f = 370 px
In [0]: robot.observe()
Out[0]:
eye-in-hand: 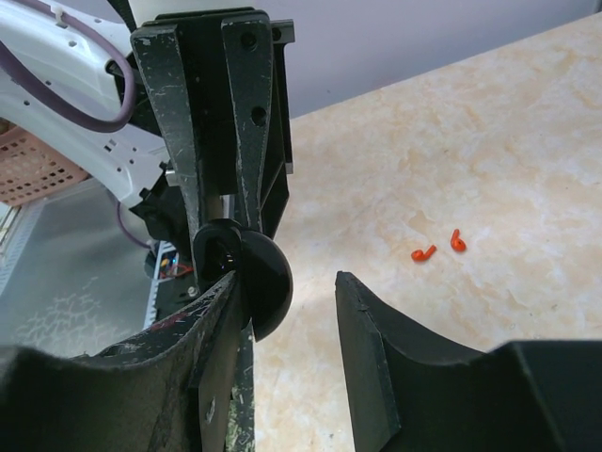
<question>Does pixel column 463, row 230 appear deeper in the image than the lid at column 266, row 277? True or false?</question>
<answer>True.</answer>
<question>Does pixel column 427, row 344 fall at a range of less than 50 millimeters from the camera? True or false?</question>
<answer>False.</answer>
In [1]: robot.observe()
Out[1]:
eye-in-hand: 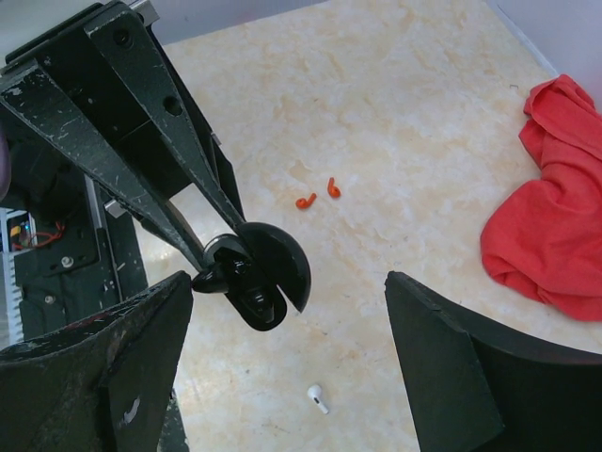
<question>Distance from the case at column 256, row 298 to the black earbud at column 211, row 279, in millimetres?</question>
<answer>22</answer>
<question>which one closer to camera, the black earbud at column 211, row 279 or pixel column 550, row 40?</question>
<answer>black earbud at column 211, row 279</answer>
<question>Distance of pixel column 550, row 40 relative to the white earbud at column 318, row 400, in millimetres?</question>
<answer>665</answer>
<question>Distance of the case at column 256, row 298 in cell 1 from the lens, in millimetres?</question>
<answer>159</answer>
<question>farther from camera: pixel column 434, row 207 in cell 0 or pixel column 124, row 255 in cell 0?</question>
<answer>pixel column 124, row 255 in cell 0</answer>
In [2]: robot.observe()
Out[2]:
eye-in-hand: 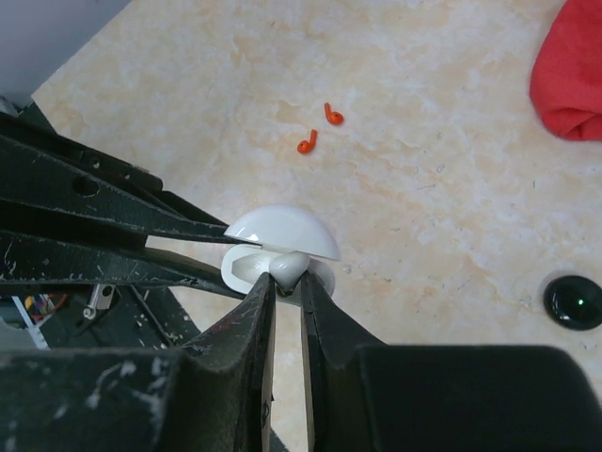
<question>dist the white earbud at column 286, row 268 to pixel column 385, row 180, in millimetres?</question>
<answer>286</answer>
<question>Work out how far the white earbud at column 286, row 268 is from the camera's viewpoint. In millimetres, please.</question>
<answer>140</answer>
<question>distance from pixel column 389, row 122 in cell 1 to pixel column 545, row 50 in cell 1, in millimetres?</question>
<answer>310</answer>
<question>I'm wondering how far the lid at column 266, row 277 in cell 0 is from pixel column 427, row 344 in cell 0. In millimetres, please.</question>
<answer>80</answer>
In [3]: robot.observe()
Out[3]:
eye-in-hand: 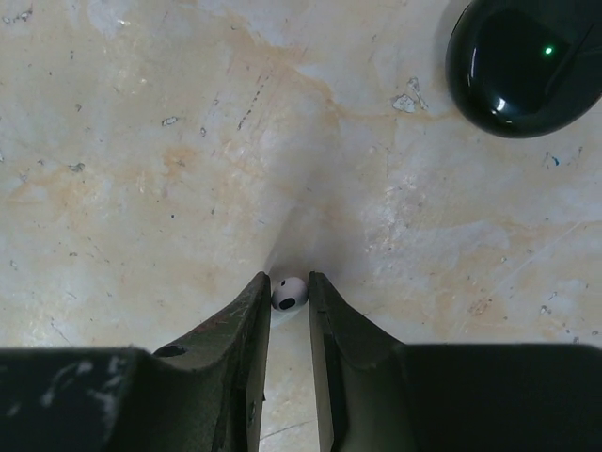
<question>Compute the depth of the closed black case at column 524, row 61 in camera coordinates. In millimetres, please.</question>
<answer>106</answer>
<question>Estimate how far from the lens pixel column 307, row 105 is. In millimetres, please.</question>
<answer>132</answer>
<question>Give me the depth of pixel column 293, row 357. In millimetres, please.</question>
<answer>163</answer>
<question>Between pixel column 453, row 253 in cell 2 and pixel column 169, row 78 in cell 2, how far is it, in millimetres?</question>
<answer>422</answer>
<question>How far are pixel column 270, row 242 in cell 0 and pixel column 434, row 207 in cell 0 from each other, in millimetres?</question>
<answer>399</answer>
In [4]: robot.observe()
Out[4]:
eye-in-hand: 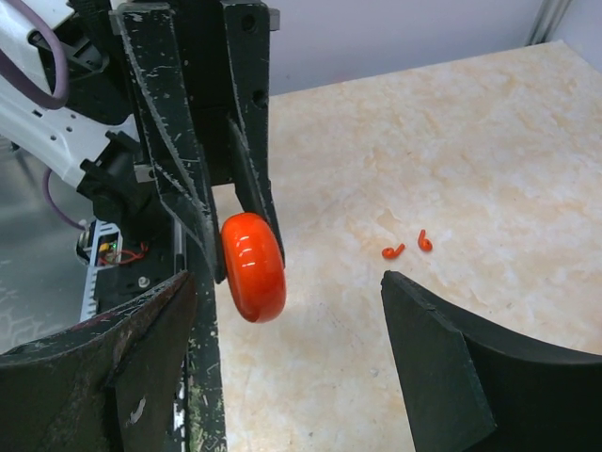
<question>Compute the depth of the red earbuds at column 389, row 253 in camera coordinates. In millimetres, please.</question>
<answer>466</answer>
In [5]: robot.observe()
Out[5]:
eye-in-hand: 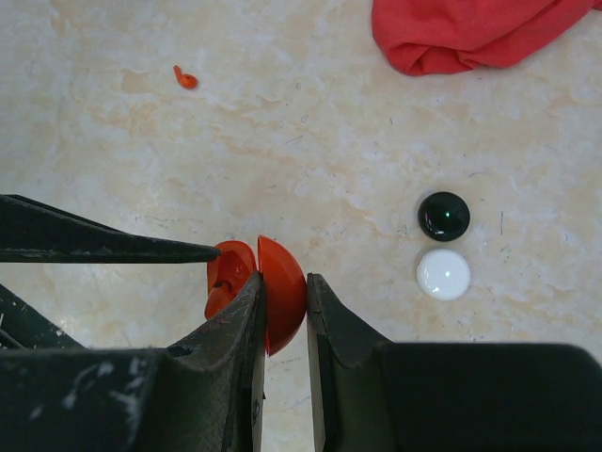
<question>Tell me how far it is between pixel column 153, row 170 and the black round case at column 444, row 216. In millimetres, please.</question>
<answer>293</answer>
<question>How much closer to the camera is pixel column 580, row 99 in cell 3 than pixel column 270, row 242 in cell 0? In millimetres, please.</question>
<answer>40</answer>
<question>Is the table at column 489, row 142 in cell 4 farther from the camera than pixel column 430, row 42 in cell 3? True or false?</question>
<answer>True.</answer>
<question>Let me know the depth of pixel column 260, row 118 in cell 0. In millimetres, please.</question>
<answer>177</answer>
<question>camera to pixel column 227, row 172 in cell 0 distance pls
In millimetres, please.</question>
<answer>217</answer>
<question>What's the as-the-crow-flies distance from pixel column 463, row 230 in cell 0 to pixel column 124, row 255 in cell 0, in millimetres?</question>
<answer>543</answer>
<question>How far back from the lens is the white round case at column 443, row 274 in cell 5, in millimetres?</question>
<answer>342</answer>
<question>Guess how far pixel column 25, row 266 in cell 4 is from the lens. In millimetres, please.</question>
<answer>506</answer>
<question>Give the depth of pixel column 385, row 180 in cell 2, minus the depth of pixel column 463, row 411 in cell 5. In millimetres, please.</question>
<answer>369</answer>
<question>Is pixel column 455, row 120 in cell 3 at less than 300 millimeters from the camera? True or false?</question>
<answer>True.</answer>
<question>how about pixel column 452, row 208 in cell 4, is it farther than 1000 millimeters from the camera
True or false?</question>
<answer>False.</answer>
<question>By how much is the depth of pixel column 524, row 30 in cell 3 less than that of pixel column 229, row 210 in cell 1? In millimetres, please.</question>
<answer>74</answer>
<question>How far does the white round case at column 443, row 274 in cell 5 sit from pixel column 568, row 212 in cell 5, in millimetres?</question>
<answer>154</answer>
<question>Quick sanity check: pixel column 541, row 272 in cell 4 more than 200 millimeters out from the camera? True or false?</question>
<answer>True.</answer>
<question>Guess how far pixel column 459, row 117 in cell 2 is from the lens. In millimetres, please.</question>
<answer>399</answer>
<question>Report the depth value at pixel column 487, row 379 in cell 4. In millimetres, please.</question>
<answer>70</answer>
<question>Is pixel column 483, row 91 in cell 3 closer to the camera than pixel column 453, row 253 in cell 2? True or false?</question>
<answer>True.</answer>
